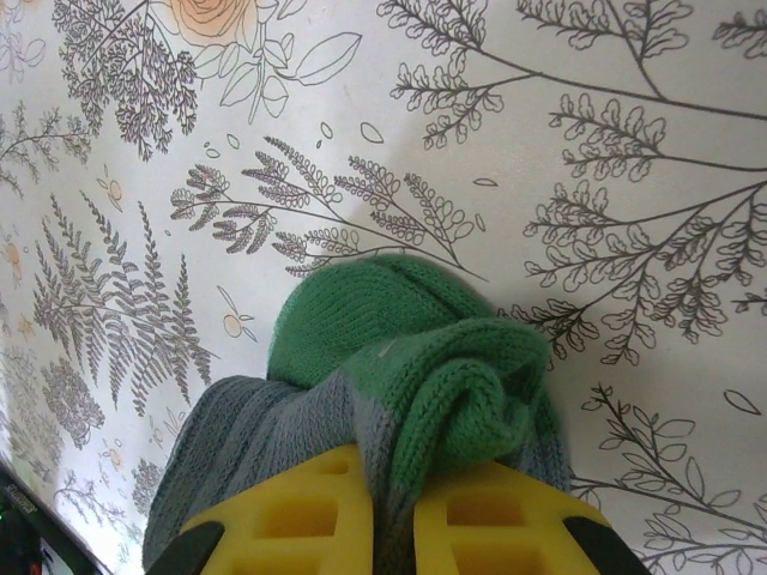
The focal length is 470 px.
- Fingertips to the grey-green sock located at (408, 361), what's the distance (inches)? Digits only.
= 1.2
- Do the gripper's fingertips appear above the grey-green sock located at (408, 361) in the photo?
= no
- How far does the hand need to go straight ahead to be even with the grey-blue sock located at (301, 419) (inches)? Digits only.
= 0.3
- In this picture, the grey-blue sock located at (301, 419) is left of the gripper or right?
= left
